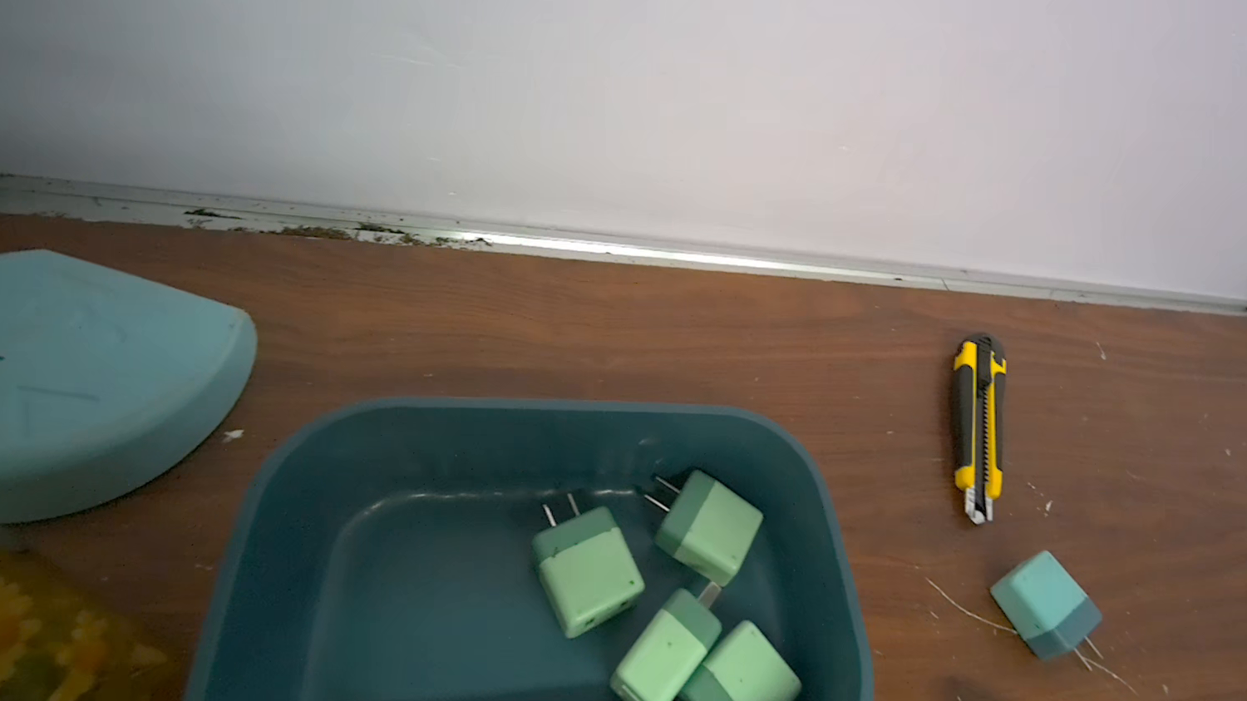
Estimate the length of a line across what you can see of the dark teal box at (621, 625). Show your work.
Real size ≈ 24.4 cm
Edge pixels: (201, 632), (863, 621)
Size in the image = √((863 - 201)² + (632 - 621)²) = 662 px
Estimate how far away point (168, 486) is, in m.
0.27
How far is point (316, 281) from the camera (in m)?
0.35
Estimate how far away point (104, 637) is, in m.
0.18
